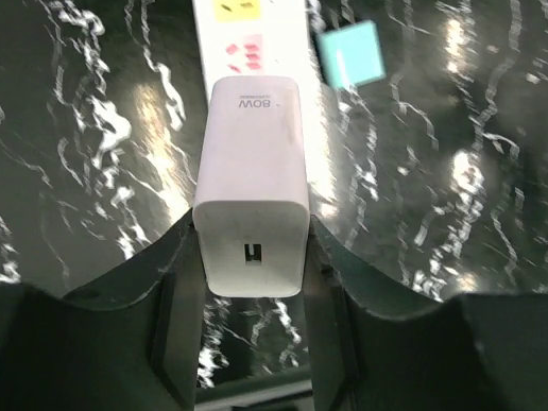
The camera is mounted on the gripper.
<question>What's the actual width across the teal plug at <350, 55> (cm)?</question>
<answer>4.4 cm.</answer>
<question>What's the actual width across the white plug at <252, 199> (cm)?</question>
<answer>3.0 cm.</answer>
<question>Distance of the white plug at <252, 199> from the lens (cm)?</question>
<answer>10.6 cm.</answer>
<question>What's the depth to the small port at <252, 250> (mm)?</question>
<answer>121 mm.</answer>
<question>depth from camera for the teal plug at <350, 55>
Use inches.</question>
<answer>12.2 in.</answer>
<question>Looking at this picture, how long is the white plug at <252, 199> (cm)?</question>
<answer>7.4 cm.</answer>
